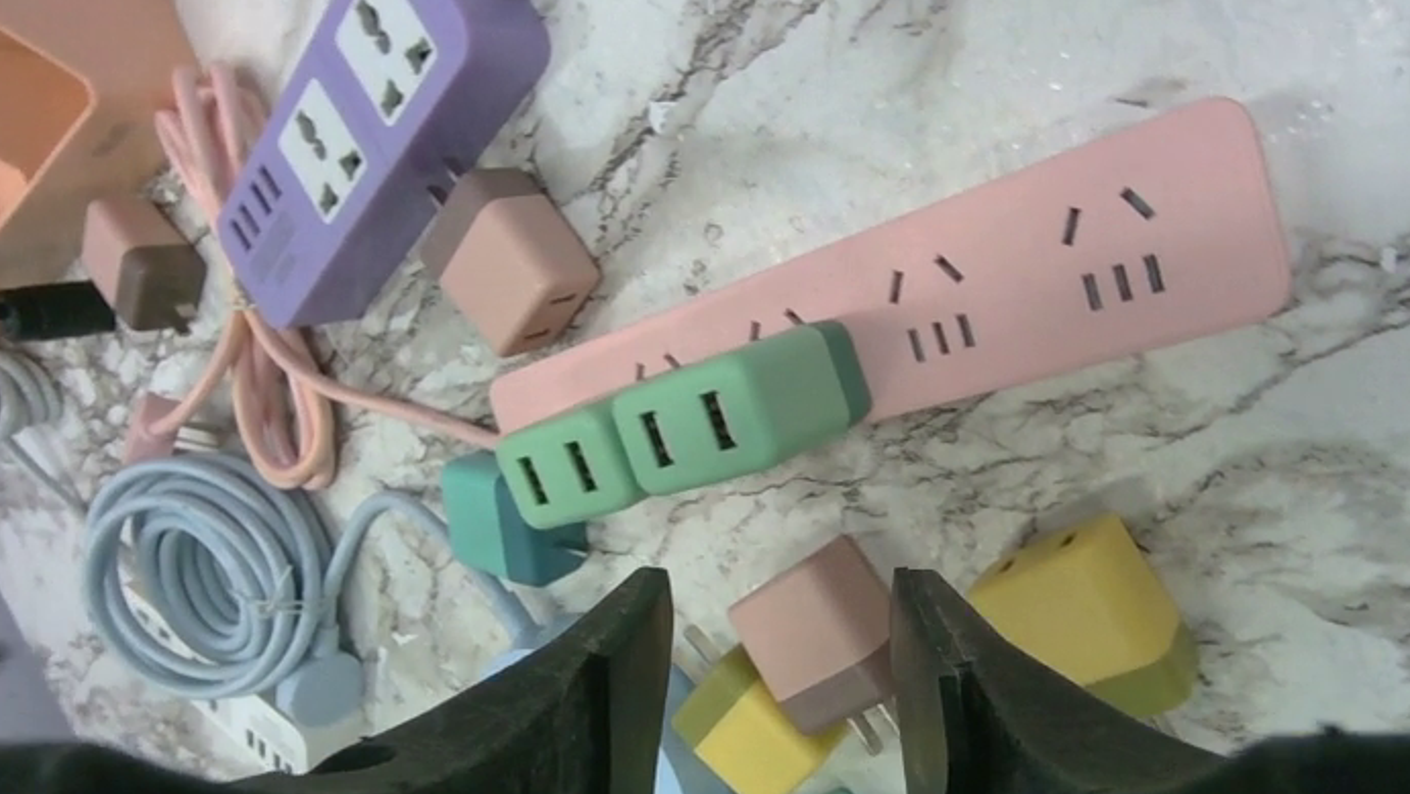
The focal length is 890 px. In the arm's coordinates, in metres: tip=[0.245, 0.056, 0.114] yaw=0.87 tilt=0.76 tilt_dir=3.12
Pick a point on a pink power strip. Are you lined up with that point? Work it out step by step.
Pink power strip: at (1102, 256)
Spot straight below the gripper: (995, 440)
Gap right in the image ~ 0.030 m
Gap up in the image ~ 0.050 m
Image right, in the arm's axes = (cos(yaw), sin(yaw)) = (cos(0.87), sin(0.87)) = (0.645, 0.764)
Image up, in the arm's axes = (-sin(yaw), cos(yaw)) = (-0.764, 0.645)
Move = gap right * image right + gap up * image up = 0.030 * (0.645, 0.764) + 0.050 * (-0.764, 0.645) = (-0.019, 0.055) m
New position = tip + move = (0.245, 0.056) + (-0.019, 0.055) = (0.226, 0.111) m
Length of the move = sqrt((-0.019)**2 + 0.055**2) = 0.058 m
Lined up (within 0.02 m)? 0.058 >= 0.02, so no
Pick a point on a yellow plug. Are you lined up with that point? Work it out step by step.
Yellow plug: at (737, 729)
Spot straight below the gripper: (995, 440)
Gap right in the image ~ -0.069 m
Gap up in the image ~ -0.097 m
Image right, in the arm's axes = (cos(yaw), sin(yaw)) = (cos(0.87), sin(0.87)) = (0.645, 0.764)
Image up, in the arm's axes = (-sin(yaw), cos(yaw)) = (-0.764, 0.645)
Move = gap right * image right + gap up * image up = -0.069 * (0.645, 0.764) + (-0.097) * (-0.764, 0.645) = (0.030, -0.115) m
New position = tip + move = (0.245, 0.056) + (0.030, -0.115) = (0.275, -0.059) m
Length of the move = sqrt(0.030**2 + (-0.115)**2) = 0.119 m
Lined up (within 0.02 m)? 0.119 >= 0.02, so no
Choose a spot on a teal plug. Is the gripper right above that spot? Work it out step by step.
Teal plug: at (725, 417)
Spot straight below the gripper: (995, 440)
Gap right in the image ~ -0.033 m
Gap up in the image ~ 0.018 m
Image right, in the arm's axes = (cos(yaw), sin(yaw)) = (cos(0.87), sin(0.87)) = (0.645, 0.764)
Image up, in the arm's axes = (-sin(yaw), cos(yaw)) = (-0.764, 0.645)
Move = gap right * image right + gap up * image up = -0.033 * (0.645, 0.764) + 0.018 * (-0.764, 0.645) = (-0.035, -0.014) m
New position = tip + move = (0.245, 0.056) + (-0.035, -0.014) = (0.210, 0.042) m
Length of the move = sqrt((-0.035)**2 + (-0.014)**2) = 0.038 m
Lined up (within 0.02 m)? 0.038 >= 0.02, so no
